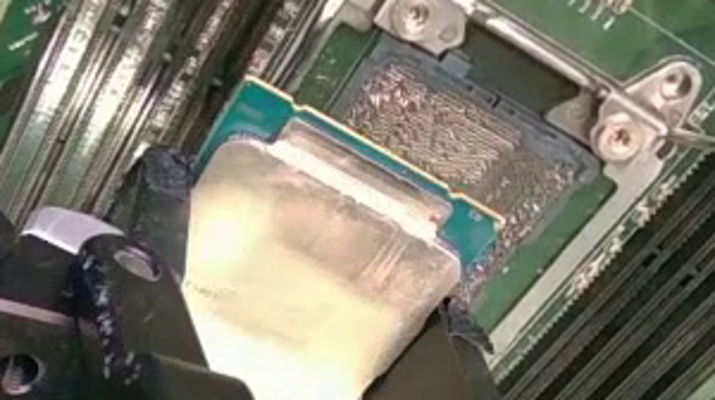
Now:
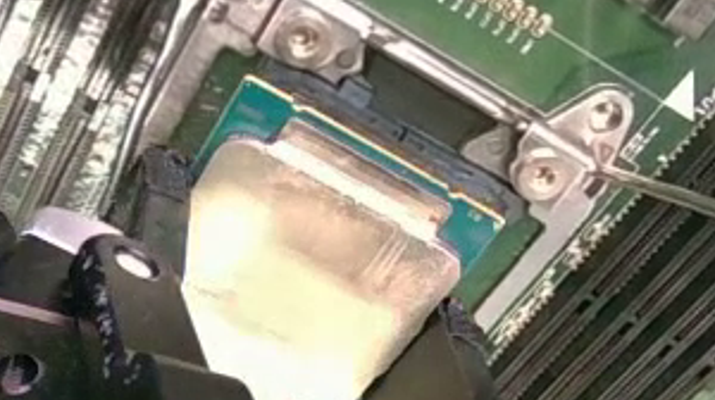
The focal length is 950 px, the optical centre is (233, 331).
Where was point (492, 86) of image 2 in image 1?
[576, 58]
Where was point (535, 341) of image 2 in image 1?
[604, 293]
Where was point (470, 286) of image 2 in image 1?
[547, 242]
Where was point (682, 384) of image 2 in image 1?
out of view
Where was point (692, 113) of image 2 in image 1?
out of view
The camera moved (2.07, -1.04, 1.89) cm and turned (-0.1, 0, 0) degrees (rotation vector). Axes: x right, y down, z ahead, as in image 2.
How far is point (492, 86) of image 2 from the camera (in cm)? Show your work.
In image 1: (576, 58)
Lens distortion: small
Corrected for the turn = (576, 58) rotated by (0.1, 0, 0) degrees = (576, 56)
Shift in x = 576 - 492 = 84 px
Pixels from centre = 576 - 233 = 343 px
Depth = (focal length * move right - pixels from centre * move ahead) / shift = (950 * 2.07 - 343 * 1.89) / 84 = (1966.5 - 648.27) / 84 = 1318.23 / 84 = 15.7 cm
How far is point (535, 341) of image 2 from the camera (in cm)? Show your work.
In image 1: (604, 293)
Lens distortion: small
Corrected for the turn = (604, 293) rotated by (0.1, 0, 0) degrees = (604, 291)
Shift in x = 604 - 535 = 69 px
Pixels from centre = 604 - 233 = 371 px
Depth = (focal length * move right - pixels from centre * move ahead) / shift = (950 * 2.07 - 371 * 1.89) / 69 = (1966.5 - 701.19) / 69 = 1265.31 / 69 = 18.3 cm
